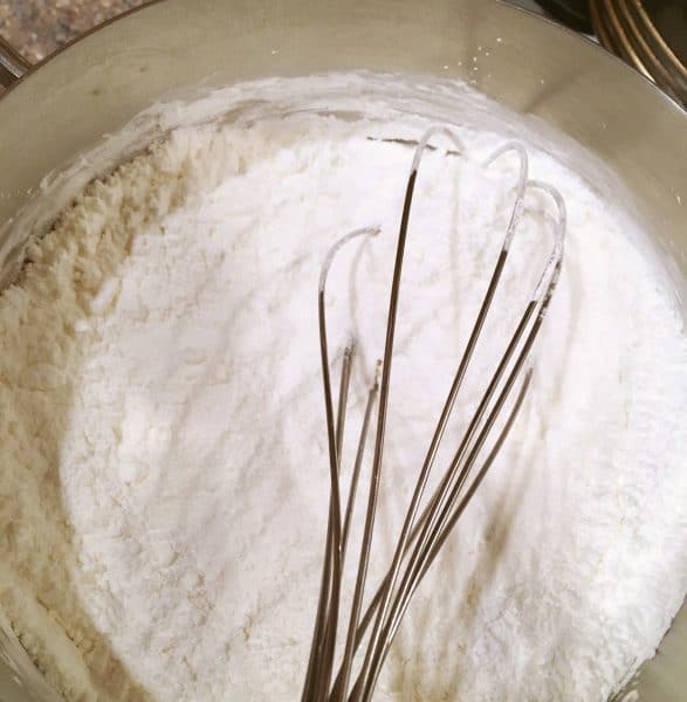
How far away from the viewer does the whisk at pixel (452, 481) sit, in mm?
308 millimeters
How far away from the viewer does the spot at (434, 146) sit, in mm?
334 millimeters
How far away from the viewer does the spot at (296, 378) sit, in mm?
314 millimeters
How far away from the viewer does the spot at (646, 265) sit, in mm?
321 millimeters
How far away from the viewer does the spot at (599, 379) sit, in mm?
316 millimeters
